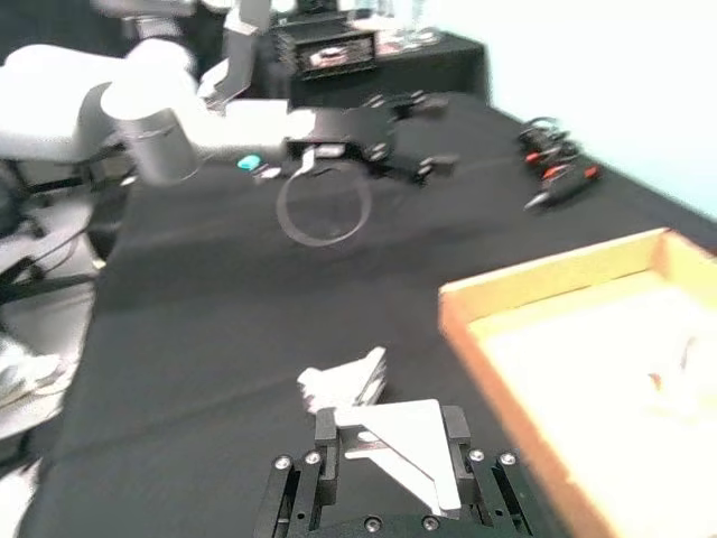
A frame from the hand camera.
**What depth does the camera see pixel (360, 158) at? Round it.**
Close to 39 centimeters.

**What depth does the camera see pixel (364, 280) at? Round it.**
Close to 40 centimeters.

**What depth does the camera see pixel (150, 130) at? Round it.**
Close to 36 centimeters.

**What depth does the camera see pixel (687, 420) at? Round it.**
Close to 27 centimeters.

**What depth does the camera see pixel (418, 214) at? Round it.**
Close to 48 centimeters.

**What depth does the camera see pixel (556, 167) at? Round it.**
Close to 49 centimeters.

